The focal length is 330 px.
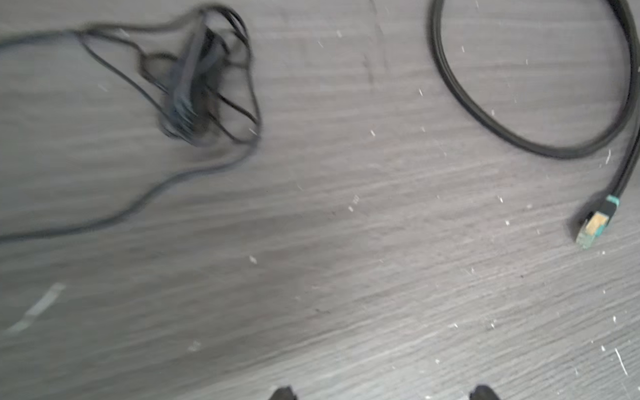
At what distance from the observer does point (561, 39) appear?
24.1cm

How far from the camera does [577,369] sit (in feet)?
0.578

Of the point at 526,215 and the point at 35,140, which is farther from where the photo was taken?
the point at 526,215

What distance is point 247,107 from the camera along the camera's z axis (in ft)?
0.629

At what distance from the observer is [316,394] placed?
0.522ft

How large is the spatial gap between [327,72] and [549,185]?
0.539 ft

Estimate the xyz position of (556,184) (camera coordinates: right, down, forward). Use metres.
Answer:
(0.165, -0.010, 0.207)

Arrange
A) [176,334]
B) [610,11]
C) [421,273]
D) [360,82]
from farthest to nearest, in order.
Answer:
[610,11], [360,82], [421,273], [176,334]

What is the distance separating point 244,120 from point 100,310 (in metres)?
0.104

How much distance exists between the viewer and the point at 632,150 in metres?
0.220

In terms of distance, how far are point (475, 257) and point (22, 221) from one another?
219mm

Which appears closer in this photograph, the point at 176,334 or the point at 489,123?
the point at 176,334

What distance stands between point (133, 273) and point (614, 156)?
1.044ft

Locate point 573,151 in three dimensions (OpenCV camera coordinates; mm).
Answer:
(181, -33, 211)

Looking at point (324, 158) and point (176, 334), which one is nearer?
point (176, 334)

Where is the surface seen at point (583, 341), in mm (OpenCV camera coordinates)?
(167, 84, 181)

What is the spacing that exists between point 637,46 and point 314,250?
12.23 inches

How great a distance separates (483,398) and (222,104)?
0.568 feet

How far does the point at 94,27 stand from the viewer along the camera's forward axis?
0.630 ft

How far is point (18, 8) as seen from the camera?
0.621 feet

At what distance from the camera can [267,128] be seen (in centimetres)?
19.0

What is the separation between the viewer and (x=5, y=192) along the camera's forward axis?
168mm

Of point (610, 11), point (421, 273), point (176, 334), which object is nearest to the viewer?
point (176, 334)
